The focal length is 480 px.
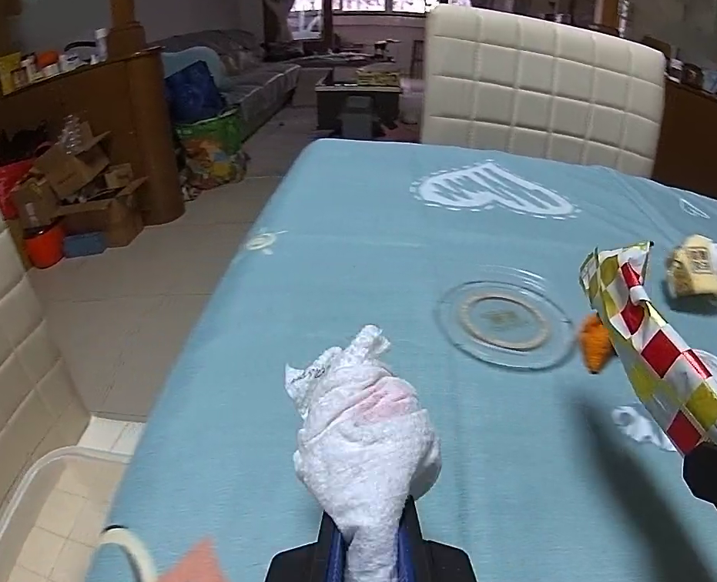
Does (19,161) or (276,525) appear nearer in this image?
(276,525)

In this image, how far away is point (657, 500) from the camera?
17.1 cm

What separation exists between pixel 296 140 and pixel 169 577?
11.006ft

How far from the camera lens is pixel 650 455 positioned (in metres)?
0.193

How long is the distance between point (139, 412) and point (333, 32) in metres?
5.407

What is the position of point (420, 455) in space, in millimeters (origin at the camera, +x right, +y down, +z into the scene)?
(15, 39, 109)

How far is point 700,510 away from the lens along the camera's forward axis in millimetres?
164

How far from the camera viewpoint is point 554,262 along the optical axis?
0.343 m

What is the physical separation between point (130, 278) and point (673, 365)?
6.450 feet

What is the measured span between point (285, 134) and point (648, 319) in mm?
3548

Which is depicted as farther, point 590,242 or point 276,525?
point 590,242

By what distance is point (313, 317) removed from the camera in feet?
0.921

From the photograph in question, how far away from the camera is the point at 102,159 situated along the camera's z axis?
1943 mm

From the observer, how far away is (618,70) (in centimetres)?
62.7

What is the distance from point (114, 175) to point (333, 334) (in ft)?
6.919

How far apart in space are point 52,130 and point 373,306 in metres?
2.323

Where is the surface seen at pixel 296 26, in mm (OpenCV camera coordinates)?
(-761, -3328, 5188)

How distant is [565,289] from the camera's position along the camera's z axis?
0.311 m

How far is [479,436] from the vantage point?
206 millimetres

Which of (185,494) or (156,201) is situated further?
(156,201)

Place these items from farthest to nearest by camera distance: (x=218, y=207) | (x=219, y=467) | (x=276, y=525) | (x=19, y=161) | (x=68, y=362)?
(x=218, y=207) > (x=19, y=161) > (x=68, y=362) > (x=219, y=467) > (x=276, y=525)

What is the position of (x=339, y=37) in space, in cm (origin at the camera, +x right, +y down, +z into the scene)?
(-24.7, -319.4, 529.3)

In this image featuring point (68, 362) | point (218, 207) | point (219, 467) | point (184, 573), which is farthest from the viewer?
point (218, 207)
